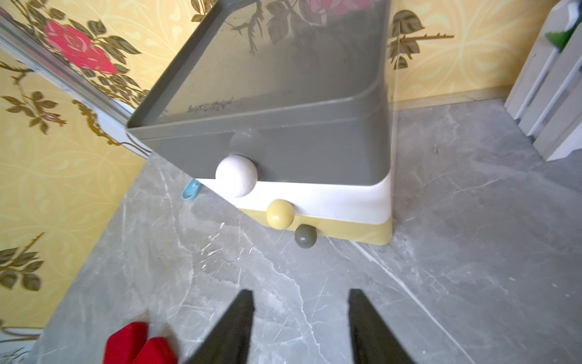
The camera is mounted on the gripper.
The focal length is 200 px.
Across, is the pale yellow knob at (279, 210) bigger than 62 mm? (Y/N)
N.
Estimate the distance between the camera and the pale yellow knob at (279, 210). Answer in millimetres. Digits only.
198
